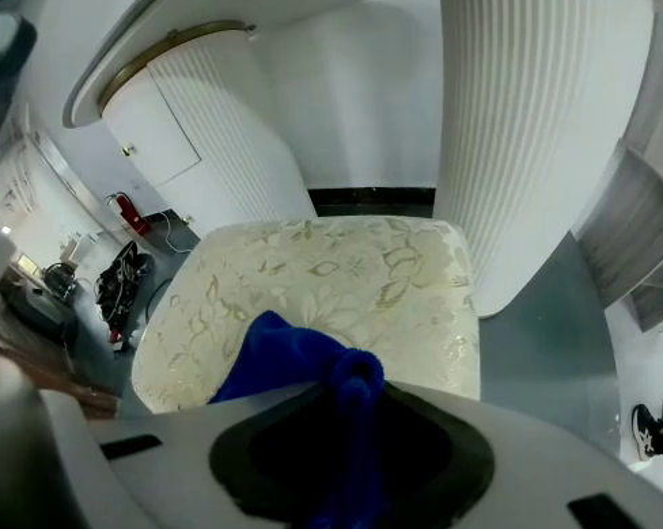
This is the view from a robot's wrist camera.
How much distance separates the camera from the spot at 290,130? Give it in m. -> 0.705 metres
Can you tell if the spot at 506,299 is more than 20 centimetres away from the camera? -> yes
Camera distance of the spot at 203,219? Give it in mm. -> 478 millimetres
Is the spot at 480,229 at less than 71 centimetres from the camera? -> yes
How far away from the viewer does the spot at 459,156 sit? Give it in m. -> 0.257 metres
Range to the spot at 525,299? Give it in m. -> 0.448 metres
